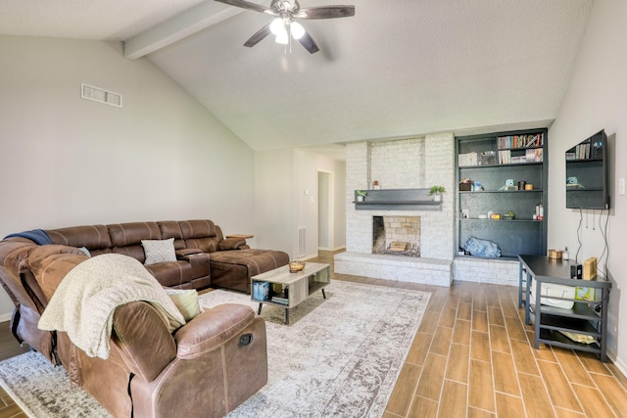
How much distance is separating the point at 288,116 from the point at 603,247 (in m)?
4.35

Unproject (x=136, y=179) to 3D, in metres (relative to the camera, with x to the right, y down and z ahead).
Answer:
(-2.67, -0.44, 4.36)

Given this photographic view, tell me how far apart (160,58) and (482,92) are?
183 inches

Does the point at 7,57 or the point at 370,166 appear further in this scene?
the point at 370,166

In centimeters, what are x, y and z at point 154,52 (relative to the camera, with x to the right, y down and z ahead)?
(-237, -234, 430)

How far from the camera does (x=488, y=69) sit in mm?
3379

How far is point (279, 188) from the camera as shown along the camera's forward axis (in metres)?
6.20

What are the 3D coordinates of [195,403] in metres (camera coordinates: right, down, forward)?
(-0.58, 0.96, 1.41)

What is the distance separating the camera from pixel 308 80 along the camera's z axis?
4145 mm

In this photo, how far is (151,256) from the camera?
12.8 ft

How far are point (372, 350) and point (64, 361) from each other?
2209 mm

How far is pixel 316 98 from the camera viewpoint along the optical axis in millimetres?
4449

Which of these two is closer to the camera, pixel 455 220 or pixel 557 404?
pixel 557 404

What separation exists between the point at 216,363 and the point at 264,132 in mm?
4805

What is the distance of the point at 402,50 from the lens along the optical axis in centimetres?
338

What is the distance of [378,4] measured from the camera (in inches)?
114

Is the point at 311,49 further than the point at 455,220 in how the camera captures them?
No

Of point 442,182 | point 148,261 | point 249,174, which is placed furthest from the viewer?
point 249,174

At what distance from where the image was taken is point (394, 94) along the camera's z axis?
160 inches

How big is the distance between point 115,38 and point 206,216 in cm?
296

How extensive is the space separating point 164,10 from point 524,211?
581 centimetres

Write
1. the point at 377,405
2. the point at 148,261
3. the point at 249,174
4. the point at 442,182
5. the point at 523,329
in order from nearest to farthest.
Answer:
the point at 377,405 → the point at 523,329 → the point at 148,261 → the point at 442,182 → the point at 249,174

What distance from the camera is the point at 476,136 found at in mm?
4836
